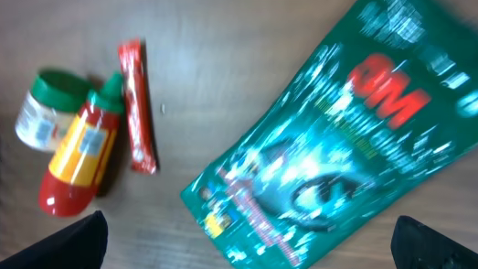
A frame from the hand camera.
Question: If the red sachet at pixel (x=143, y=166) were moved halfway toward the green-lidded jar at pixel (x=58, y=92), would it then be right of the green-lidded jar in the camera's view?
Answer: Yes

Question: Working leftmost-first in the camera view, which should be grasped before the other, the red sachet at pixel (x=143, y=166) or the green-lidded jar?
Answer: The green-lidded jar

